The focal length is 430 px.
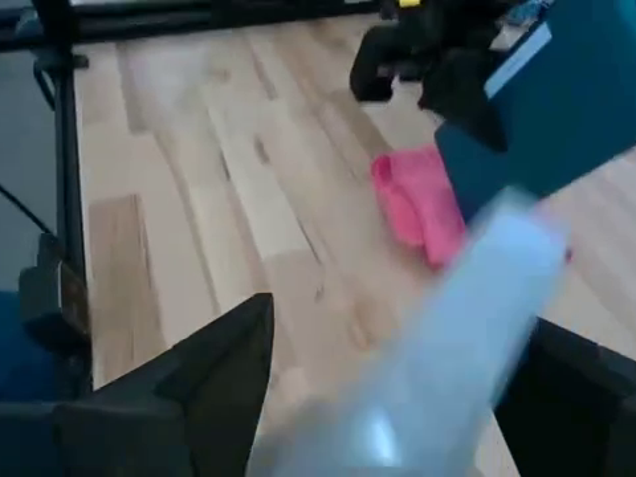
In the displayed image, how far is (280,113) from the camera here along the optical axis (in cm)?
50.5

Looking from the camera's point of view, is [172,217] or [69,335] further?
[172,217]

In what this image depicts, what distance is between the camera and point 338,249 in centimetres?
38.3

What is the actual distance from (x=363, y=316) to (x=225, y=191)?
0.183 meters

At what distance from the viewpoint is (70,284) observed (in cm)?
31.2

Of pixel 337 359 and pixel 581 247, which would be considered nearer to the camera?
pixel 337 359

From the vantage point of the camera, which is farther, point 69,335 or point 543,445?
point 69,335

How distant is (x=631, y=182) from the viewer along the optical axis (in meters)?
0.461

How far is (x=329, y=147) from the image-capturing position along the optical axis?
1.543 ft

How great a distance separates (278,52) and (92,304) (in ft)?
1.365

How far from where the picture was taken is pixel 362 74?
33.1 centimetres

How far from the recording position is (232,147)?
46.2cm

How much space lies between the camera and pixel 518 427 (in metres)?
0.082

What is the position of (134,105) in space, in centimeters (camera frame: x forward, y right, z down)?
(50.0, -20.9, -15.2)

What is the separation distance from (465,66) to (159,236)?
28.8cm

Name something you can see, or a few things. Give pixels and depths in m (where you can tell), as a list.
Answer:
- bottle (445, 358)
- cloth (418, 199): 0.381 m

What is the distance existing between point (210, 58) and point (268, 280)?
14.15 inches

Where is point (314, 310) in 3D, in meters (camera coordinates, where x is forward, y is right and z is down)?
(0.343, -0.002, 0.057)
